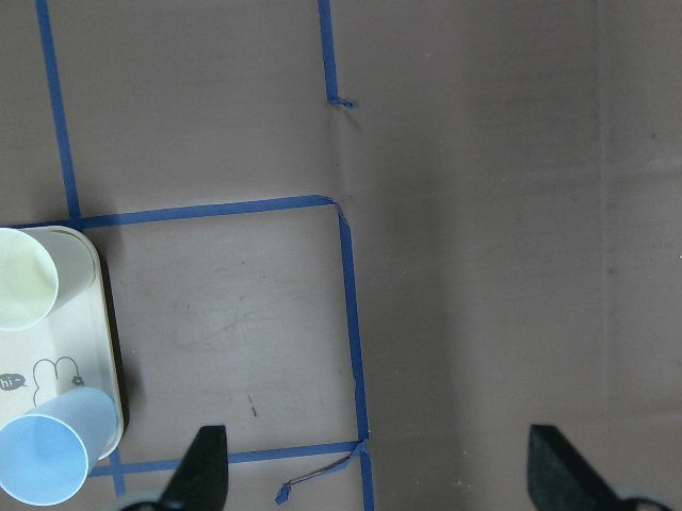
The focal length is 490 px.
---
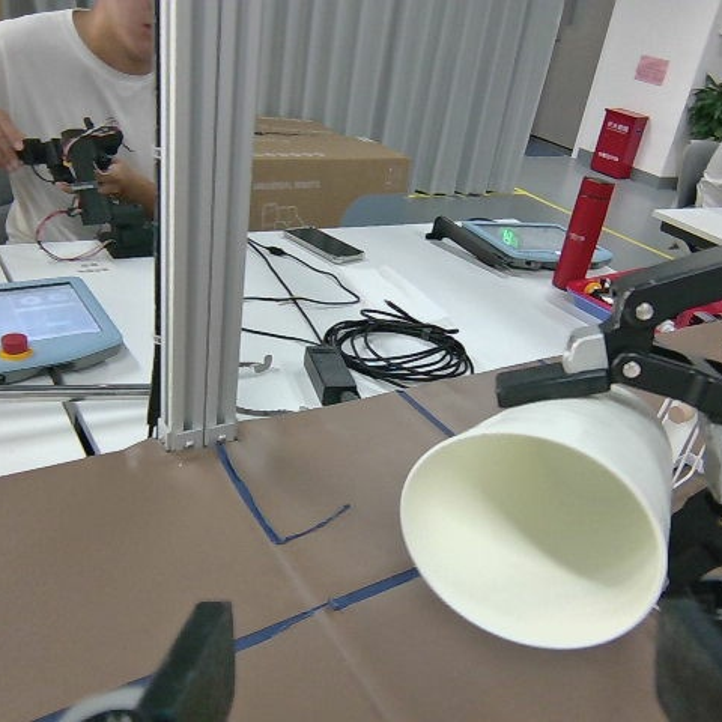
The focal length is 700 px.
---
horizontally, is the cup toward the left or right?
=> right
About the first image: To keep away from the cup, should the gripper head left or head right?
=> right
